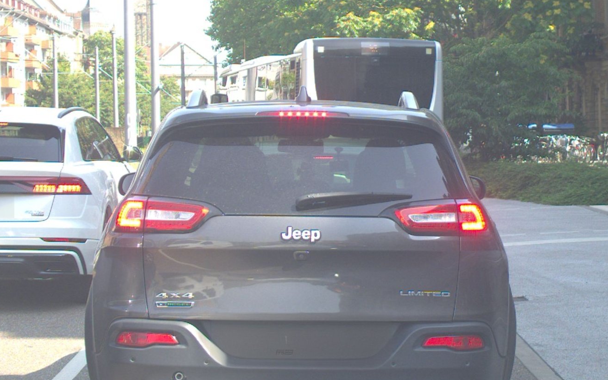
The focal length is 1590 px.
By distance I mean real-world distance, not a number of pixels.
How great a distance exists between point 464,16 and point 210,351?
60.6 meters

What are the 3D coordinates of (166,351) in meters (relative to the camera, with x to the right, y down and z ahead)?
(-0.54, 0.63, 6.23)

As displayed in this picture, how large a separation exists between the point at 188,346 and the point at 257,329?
278mm

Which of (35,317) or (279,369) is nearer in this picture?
(279,369)

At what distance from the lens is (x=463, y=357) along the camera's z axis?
624cm

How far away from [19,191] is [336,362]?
6842 millimetres

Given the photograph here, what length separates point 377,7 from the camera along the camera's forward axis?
7541 centimetres

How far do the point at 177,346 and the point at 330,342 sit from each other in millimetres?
611

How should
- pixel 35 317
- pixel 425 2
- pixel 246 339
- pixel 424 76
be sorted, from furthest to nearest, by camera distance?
pixel 425 2
pixel 424 76
pixel 35 317
pixel 246 339

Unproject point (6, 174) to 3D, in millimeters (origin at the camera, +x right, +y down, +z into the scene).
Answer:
(-2357, -124, 12573)

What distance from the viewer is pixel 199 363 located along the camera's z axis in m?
6.23

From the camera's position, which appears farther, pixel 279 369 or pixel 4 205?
pixel 4 205

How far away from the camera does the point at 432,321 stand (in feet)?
20.4

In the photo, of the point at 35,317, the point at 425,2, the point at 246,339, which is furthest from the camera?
the point at 425,2

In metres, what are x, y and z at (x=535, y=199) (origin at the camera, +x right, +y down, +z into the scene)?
(4.22, 0.17, 28.97)

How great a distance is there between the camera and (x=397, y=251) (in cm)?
621

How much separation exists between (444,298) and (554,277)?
368 inches

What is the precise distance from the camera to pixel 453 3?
65.4 m

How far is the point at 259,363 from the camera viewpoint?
6.24 m

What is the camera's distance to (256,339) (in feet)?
20.5

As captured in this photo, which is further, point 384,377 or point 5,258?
point 5,258

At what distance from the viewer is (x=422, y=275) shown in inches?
247

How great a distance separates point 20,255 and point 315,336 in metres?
6.65
